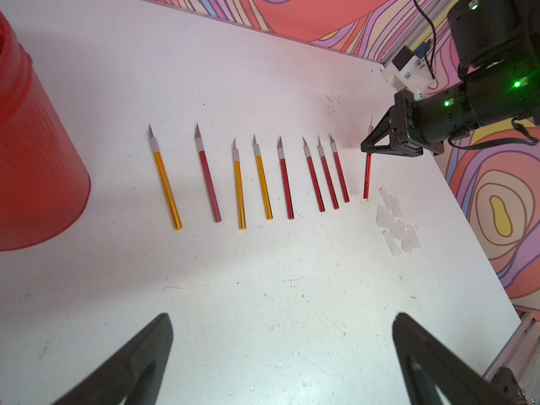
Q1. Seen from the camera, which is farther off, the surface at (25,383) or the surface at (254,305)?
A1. surface at (254,305)

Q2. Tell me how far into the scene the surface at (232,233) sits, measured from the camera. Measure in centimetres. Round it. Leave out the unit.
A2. 29

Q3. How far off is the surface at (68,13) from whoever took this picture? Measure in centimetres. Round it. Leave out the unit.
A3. 31

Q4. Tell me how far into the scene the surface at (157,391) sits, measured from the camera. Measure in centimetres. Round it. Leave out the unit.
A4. 9

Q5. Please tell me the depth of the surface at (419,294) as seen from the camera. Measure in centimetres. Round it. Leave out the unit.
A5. 38

